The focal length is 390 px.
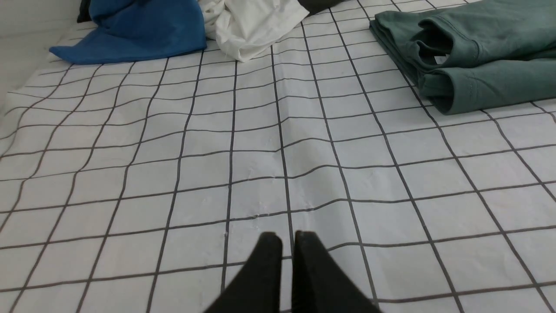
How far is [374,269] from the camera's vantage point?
251 millimetres

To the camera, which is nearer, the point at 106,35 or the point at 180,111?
the point at 180,111

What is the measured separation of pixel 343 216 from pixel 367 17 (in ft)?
1.26

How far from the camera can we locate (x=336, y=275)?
0.09 meters

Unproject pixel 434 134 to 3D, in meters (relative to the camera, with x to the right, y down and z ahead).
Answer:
(0.137, -0.024, 0.348)

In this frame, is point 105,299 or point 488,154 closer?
point 105,299

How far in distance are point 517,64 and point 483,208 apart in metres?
0.16

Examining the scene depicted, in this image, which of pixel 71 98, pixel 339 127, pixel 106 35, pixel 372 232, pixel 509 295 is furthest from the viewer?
pixel 106 35

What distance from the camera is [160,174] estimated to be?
0.35 metres

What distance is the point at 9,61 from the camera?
643 millimetres

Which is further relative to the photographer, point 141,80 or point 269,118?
point 141,80

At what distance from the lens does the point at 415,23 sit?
1.661 feet

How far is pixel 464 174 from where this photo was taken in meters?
0.31

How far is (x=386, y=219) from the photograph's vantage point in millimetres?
282

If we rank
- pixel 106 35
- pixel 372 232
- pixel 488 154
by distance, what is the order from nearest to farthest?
1. pixel 372 232
2. pixel 488 154
3. pixel 106 35

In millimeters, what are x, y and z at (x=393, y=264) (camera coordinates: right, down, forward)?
(73, 66, 255)

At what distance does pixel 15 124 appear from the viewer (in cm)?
43.9

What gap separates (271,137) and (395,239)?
15.7 cm

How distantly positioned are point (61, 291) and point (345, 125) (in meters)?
0.27

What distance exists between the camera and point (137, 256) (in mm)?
287

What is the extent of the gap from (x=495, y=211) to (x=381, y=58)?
0.25m

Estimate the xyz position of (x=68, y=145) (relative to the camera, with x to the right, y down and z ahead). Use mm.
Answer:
(-217, -16, 404)

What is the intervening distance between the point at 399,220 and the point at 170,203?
7.11 inches
